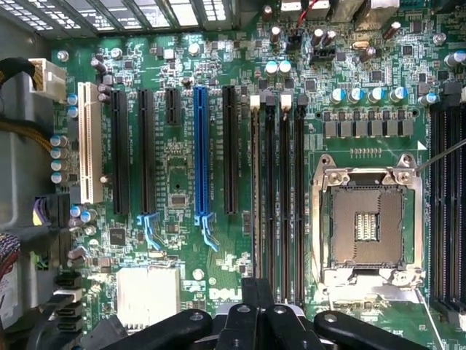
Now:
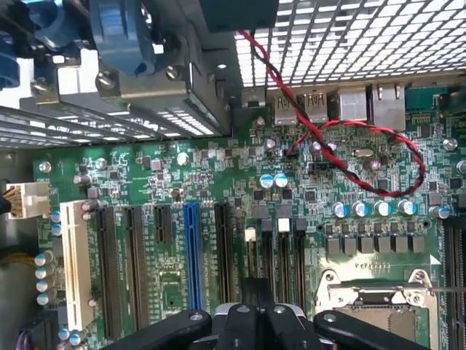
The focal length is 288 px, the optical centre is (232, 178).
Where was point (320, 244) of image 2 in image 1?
[318, 130]
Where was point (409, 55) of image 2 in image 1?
out of view
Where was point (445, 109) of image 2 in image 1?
[436, 6]
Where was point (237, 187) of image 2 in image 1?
[244, 77]
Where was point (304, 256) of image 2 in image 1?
[303, 140]
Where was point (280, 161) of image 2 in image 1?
[284, 53]
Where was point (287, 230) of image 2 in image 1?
[289, 106]
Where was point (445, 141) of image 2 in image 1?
[434, 36]
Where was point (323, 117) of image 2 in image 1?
[325, 4]
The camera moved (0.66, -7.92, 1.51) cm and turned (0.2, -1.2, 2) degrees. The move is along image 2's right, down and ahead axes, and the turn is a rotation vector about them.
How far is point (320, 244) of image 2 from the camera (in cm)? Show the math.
Same point in image 1: (318, 130)
Lens distortion: small
Corrected for the turn = (318, 130) rotated by (-0.2, 1.2, -2) degrees = (323, 128)
Disparity in y = 128 - 244 = -116 px
Pixels from centre = 128 - 178 = -50 px
Depth = (focal length * move down - pixels from centre * move ahead) / disparity = (288 * (-7.92) - (-50) * 1.51) / (-116) = (-2280.96 - (-75.5)) / (-116) = -2205.46 / (-116) = 19.0 cm
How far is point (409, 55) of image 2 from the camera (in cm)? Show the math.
Same point in image 1: out of view, so can't triangulate
Depth: about 11.8 cm
